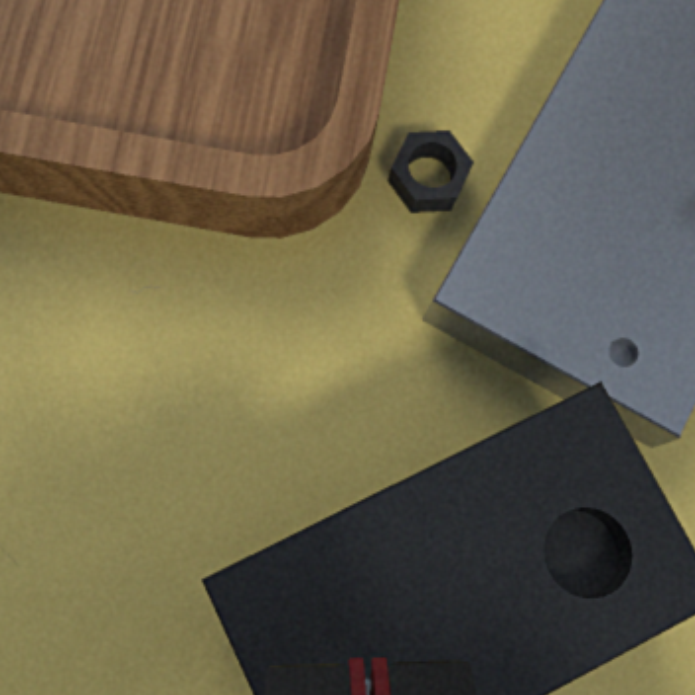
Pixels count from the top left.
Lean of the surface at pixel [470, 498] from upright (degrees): 90
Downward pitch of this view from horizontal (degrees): 77
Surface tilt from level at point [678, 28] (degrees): 0
